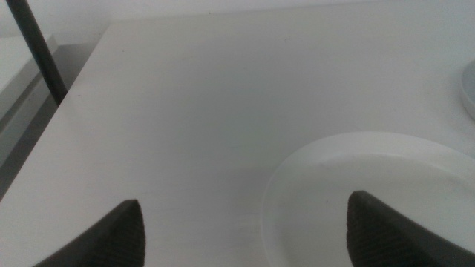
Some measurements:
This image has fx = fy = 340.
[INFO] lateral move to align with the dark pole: Left 22.3 cm.
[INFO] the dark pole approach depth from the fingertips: 27.7 cm.
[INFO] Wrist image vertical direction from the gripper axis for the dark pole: Up.
